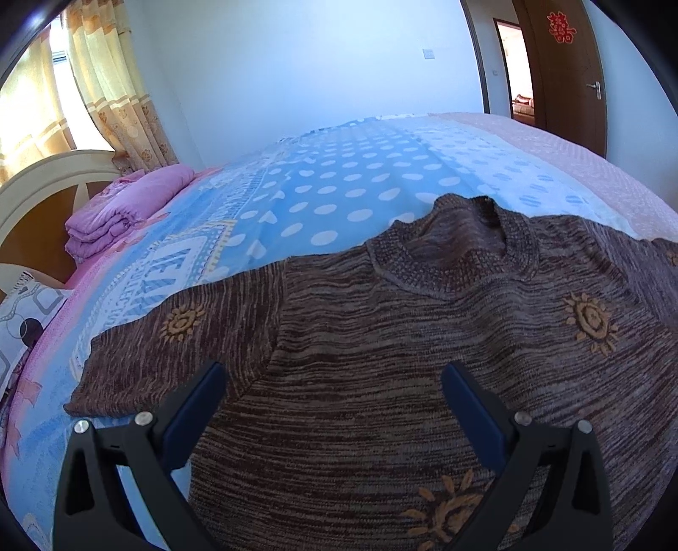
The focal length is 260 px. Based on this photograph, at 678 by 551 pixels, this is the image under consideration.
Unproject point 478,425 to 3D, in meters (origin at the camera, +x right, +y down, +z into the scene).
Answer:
(0.050, 0.046, 0.068)

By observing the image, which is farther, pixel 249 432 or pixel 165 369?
pixel 165 369

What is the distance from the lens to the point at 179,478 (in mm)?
115

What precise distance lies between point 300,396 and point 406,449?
7.1 cm

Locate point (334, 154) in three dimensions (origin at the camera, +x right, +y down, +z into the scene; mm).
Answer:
(7, -325, 562)

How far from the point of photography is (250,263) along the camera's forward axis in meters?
0.28

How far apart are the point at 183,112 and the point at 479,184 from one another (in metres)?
2.35

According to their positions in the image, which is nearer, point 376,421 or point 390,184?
point 376,421

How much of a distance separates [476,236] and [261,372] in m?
0.19

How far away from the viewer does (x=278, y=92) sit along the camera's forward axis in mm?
1532

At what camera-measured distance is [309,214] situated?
0.34 meters

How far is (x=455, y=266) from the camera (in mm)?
182

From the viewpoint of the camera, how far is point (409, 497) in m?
0.09

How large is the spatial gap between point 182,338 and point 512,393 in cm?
25.5

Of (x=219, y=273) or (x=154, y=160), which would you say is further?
(x=154, y=160)

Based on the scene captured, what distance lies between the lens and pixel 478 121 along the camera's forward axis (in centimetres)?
65.7

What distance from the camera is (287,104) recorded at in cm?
159.8
